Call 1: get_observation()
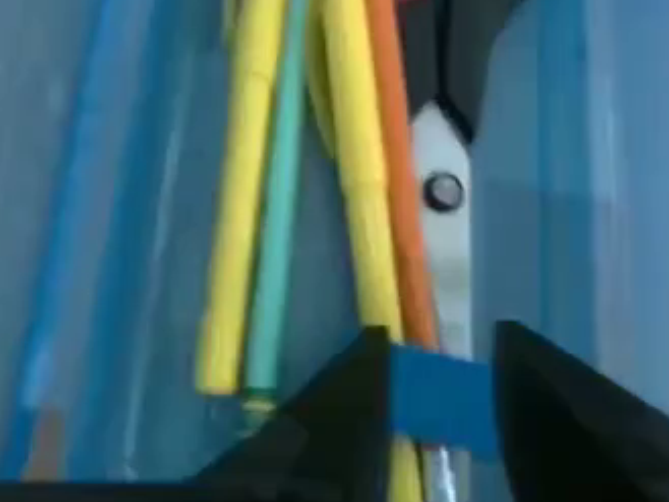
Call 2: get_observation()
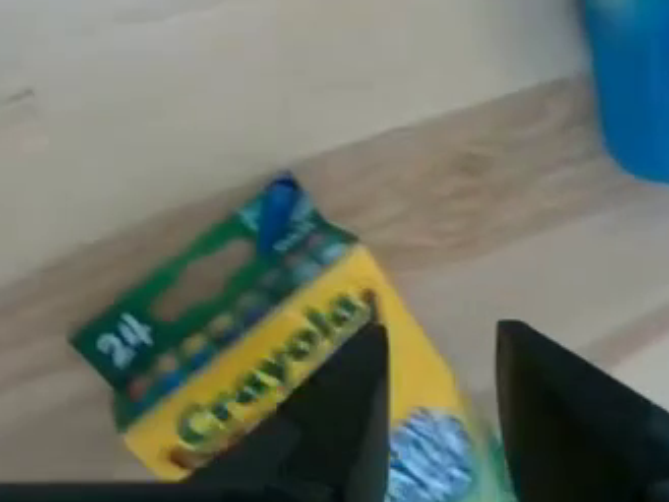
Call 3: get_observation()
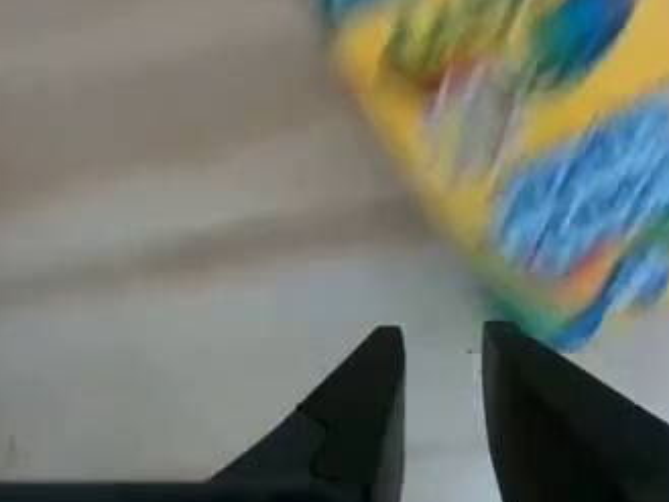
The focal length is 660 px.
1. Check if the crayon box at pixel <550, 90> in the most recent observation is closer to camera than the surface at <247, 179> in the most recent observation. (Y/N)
Y
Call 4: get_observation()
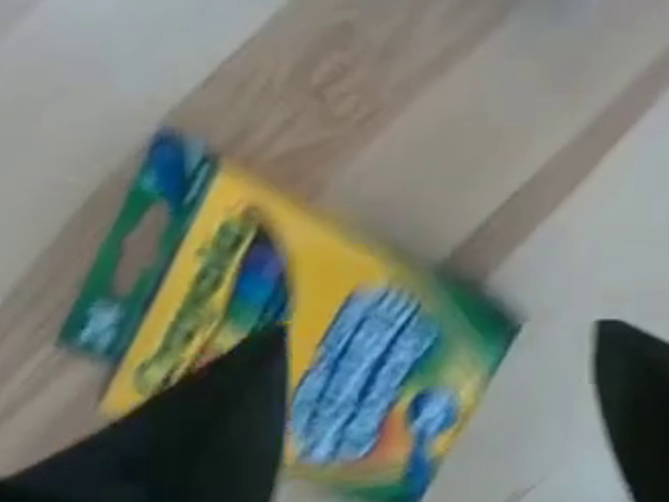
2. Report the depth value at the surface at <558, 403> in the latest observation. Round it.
In camera coordinates, the surface at <558, 403> in the latest observation has a depth of 23 cm.
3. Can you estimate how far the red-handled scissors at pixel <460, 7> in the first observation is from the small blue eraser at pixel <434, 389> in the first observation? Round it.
distance from the small blue eraser at pixel <434, 389> in the first observation to the red-handled scissors at pixel <460, 7> in the first observation is roughly 10 cm
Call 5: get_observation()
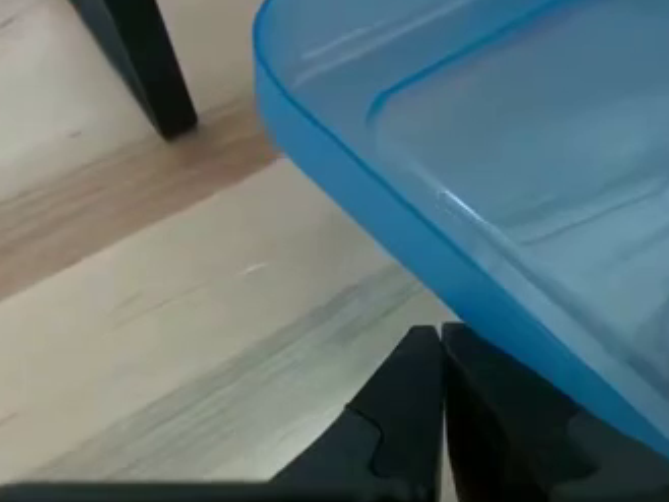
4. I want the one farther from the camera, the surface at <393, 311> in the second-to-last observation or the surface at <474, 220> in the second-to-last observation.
Of the surface at <393, 311> in the second-to-last observation and the surface at <474, 220> in the second-to-last observation, the one with the larger depth is the surface at <474, 220> in the second-to-last observation.
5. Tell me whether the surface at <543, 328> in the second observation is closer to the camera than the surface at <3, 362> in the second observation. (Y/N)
N
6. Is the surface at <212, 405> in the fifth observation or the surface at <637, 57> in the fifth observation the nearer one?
From the camera's viewpoint, the closer of the surface at <212, 405> in the fifth observation and the surface at <637, 57> in the fifth observation is the surface at <212, 405> in the fifth observation.
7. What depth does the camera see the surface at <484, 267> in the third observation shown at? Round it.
From where the picture was taken, the surface at <484, 267> in the third observation shown is about 16 cm away.
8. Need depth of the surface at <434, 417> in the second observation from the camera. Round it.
The surface at <434, 417> in the second observation appears at a camera distance of 18 cm.
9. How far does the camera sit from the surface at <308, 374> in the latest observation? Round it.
Seen from the camera, the surface at <308, 374> in the latest observation lies at a depth of 15 cm.
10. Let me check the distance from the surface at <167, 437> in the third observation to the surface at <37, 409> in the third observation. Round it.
The distance of the surface at <167, 437> in the third observation from the surface at <37, 409> in the third observation is about 4 cm.
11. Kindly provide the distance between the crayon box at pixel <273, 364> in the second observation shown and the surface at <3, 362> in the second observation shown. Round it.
The vector from the crayon box at pixel <273, 364> in the second observation shown to the surface at <3, 362> in the second observation shown has a length of 7 cm.
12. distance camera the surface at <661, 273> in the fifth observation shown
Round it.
The distance between the camera and the surface at <661, 273> in the fifth observation shown comes out to 15 cm.
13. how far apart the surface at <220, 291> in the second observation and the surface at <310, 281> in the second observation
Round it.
Measured point to point, the surface at <220, 291> in the second observation and the surface at <310, 281> in the second observation are 3 cm apart.
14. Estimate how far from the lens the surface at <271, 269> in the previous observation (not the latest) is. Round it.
From the lens, the surface at <271, 269> in the previous observation (not the latest) is about 18 cm away.
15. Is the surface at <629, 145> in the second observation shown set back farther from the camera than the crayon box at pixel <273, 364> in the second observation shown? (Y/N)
Y
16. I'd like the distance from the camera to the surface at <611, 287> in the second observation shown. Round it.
The surface at <611, 287> in the second observation shown has a depth from the camera of 23 cm.
